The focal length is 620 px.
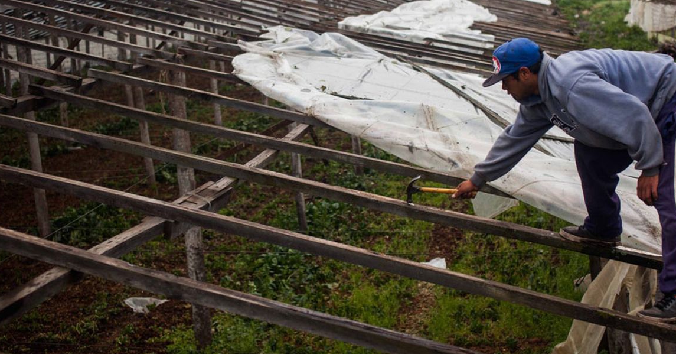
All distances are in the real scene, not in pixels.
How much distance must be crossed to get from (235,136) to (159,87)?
0.99 metres

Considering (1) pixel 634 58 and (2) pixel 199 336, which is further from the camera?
(2) pixel 199 336

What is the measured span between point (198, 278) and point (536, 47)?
3.41 metres

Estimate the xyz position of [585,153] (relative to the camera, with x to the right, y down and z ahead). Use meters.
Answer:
(1.35, -0.13, 3.32)

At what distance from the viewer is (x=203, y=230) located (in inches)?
294

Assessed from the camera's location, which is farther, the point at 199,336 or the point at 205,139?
the point at 205,139

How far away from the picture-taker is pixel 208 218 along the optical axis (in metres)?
3.15

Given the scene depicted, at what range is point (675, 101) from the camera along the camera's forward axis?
116 inches

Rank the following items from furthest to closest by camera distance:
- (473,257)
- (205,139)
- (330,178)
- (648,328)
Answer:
1. (205,139)
2. (330,178)
3. (473,257)
4. (648,328)

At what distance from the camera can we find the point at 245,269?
21.2ft

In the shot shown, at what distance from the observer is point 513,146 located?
3502 mm

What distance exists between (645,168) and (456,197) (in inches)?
43.1

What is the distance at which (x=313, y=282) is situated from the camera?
6.21m

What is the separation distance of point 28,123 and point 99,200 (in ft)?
4.42

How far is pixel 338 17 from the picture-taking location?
33.3 ft

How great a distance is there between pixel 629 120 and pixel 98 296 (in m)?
5.06

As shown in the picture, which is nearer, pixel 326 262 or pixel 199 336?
pixel 199 336

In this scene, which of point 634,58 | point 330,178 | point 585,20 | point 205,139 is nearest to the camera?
point 634,58

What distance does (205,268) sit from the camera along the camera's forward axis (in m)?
5.58

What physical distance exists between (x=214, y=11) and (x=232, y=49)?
242 cm

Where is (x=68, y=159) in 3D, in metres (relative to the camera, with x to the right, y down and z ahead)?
(-4.10, -0.26, 9.58)

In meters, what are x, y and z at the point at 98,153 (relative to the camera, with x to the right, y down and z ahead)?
(-3.77, -0.37, 9.91)

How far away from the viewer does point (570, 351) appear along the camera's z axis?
4578mm
